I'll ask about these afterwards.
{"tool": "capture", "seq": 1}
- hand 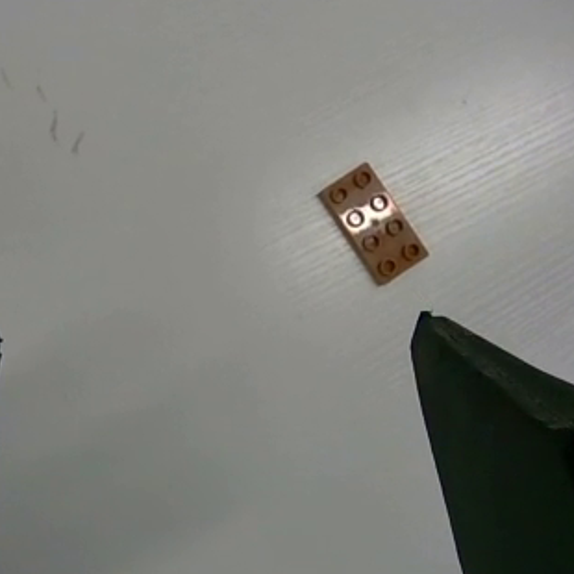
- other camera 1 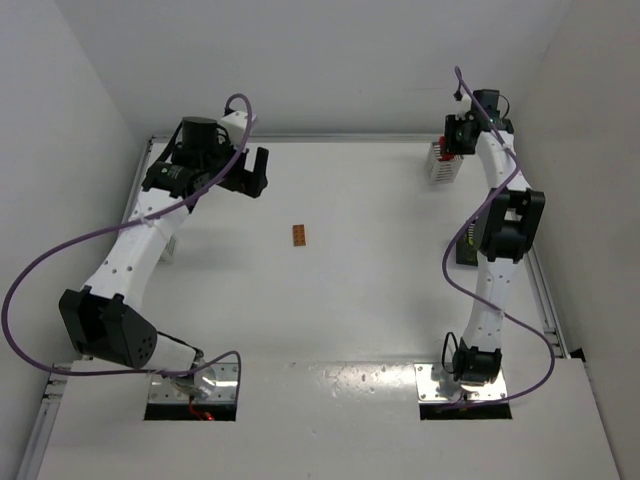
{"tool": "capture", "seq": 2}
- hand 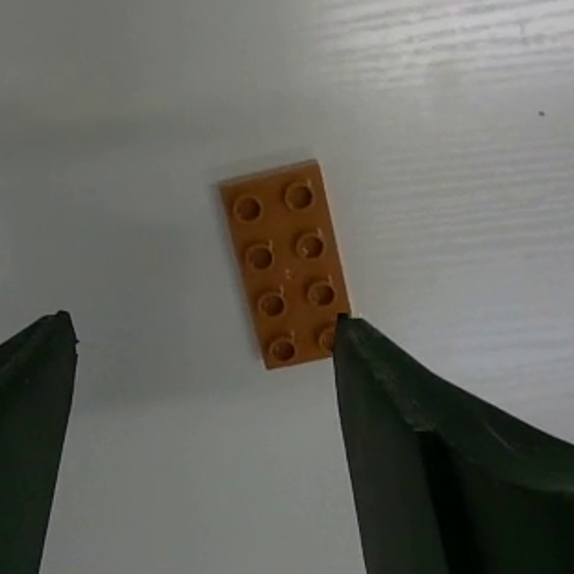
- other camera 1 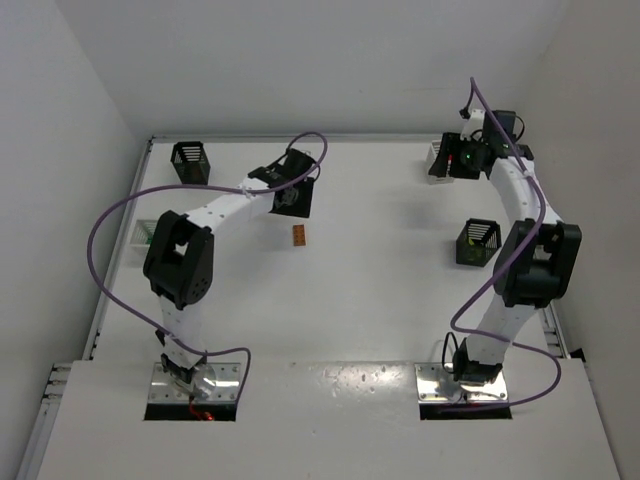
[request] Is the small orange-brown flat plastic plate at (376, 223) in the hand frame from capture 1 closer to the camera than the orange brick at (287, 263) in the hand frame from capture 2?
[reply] No
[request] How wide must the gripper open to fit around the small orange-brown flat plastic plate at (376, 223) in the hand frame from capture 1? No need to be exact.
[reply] Around 0.03 m
